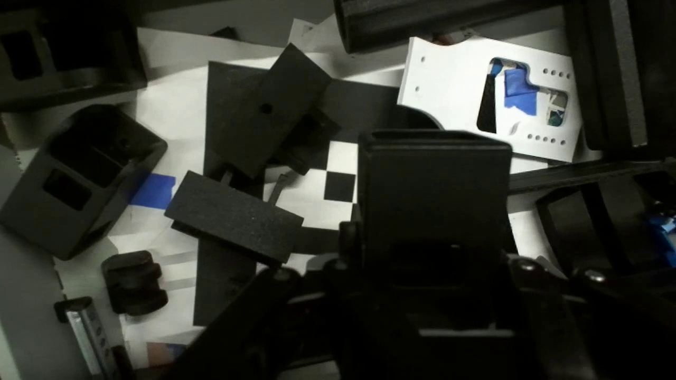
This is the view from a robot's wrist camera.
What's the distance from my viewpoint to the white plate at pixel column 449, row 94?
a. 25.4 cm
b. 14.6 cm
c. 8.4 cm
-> a. 25.4 cm
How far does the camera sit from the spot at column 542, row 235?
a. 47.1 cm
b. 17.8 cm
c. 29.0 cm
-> c. 29.0 cm
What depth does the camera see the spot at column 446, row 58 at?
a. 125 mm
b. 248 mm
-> b. 248 mm
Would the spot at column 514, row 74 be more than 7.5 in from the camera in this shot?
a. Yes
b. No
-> a. Yes
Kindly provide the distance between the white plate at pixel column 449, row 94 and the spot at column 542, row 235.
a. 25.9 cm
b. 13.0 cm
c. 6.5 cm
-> b. 13.0 cm
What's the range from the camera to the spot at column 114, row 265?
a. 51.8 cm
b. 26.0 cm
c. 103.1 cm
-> b. 26.0 cm
